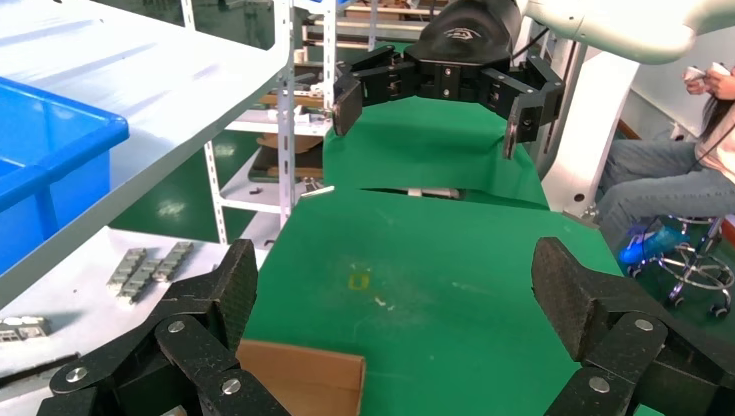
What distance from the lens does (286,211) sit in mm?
972

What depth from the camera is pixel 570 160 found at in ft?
6.818

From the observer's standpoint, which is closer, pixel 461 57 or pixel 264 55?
pixel 461 57

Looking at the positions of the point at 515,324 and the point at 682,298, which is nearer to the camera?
the point at 515,324

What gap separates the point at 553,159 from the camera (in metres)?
2.073

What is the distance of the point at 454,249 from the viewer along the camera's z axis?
773 mm

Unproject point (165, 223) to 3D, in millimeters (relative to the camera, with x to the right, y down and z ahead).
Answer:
(-1058, 82, 2261)

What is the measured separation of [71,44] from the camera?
2.049 ft

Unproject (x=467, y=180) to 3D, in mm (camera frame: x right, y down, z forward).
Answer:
(358, -98, 1569)

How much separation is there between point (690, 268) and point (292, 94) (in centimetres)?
230.7

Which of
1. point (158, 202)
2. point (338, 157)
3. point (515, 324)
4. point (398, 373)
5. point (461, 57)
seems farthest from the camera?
point (158, 202)

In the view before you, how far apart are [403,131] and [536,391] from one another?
3.530 feet

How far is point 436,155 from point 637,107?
366.6cm

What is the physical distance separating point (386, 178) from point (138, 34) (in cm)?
98.2

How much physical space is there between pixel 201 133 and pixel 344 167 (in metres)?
1.098

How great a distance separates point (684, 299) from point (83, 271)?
264.4 cm

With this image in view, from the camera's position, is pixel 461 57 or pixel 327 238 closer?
pixel 461 57

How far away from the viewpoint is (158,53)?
0.681 meters

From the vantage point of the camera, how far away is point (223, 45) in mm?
733

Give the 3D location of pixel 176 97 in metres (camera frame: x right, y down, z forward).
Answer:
(-0.241, -0.139, 0.550)

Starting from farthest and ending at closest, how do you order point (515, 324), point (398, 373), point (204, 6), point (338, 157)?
point (204, 6), point (338, 157), point (515, 324), point (398, 373)

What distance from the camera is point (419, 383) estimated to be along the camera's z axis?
0.533 meters

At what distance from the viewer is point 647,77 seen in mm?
4170
